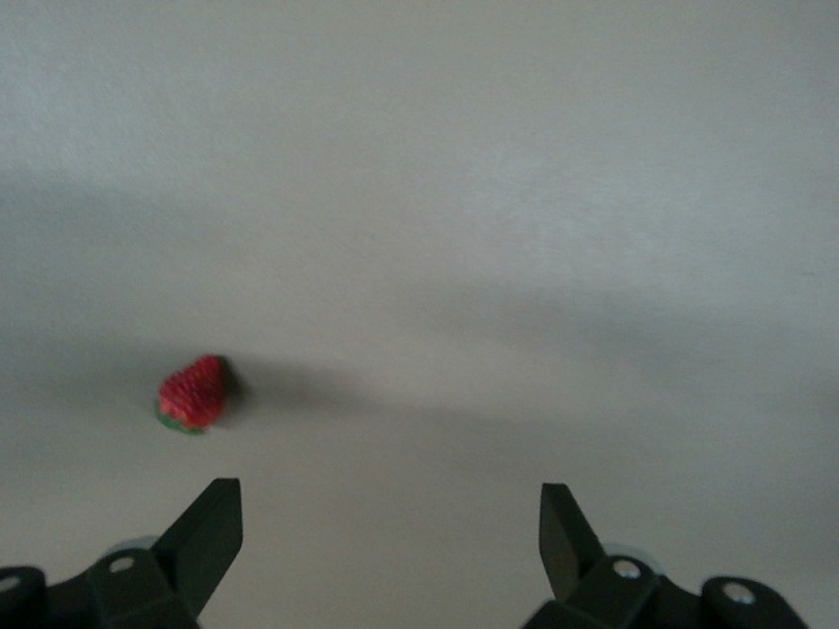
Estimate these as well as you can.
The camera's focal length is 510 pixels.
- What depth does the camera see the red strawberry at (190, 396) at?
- around 23.4 cm
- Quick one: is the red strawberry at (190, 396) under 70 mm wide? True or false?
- true
